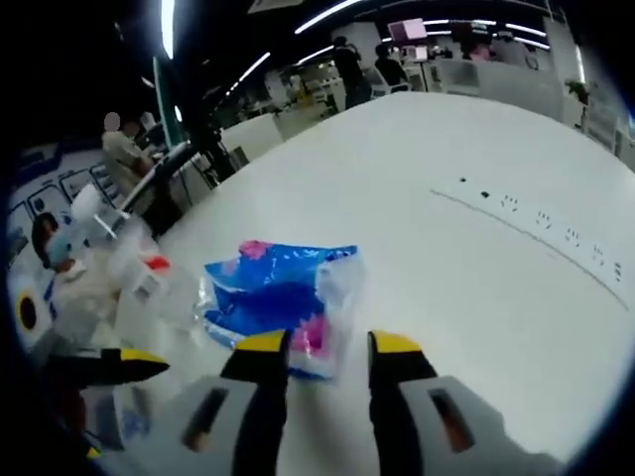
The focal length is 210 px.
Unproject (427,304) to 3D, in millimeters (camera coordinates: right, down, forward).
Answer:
(68, 43, 124)

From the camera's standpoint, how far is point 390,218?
7.52 inches

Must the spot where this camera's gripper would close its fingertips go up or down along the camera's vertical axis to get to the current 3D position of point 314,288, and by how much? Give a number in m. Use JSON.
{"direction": "up", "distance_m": 0.029}

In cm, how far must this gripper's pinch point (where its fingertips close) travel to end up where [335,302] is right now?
1.7

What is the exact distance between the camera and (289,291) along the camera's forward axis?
125 millimetres

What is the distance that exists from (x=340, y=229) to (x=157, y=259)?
17.8 cm

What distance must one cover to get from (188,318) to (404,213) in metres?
0.241

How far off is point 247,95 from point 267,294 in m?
5.507

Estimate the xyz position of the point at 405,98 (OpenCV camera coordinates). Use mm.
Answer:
(269, -487, 551)

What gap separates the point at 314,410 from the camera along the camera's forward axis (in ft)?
0.323

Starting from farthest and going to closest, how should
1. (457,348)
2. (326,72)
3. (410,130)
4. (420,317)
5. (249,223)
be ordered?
(326,72) → (410,130) → (249,223) → (420,317) → (457,348)

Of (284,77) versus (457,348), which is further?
(284,77)

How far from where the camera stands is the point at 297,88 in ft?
13.071

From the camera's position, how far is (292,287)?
12.2 cm

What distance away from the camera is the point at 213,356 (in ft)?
0.479

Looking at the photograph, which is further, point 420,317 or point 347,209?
point 347,209

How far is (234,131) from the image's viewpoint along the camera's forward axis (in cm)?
157.6

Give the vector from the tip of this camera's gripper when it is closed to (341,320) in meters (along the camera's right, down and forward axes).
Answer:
(-0.001, -0.002, 0.005)

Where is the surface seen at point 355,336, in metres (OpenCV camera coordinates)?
(0.019, 0.063, 0.127)

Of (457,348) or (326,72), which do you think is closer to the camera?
(457,348)

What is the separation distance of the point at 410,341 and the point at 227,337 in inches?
5.67

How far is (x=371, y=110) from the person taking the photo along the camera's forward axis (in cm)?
51.5

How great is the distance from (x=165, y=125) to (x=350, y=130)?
16.45 inches

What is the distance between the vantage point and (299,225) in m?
0.231

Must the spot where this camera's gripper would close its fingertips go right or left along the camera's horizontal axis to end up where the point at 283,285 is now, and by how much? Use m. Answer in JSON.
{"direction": "left", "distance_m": 0.038}

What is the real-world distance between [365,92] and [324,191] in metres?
3.206

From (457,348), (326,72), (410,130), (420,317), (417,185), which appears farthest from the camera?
(326,72)
